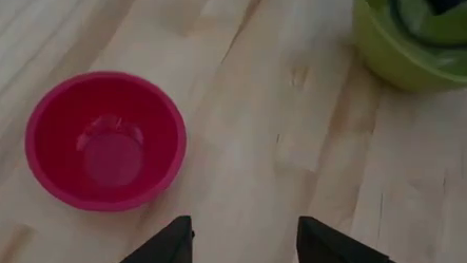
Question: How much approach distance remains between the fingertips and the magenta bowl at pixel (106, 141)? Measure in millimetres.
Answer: 194

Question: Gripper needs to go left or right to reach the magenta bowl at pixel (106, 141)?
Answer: left

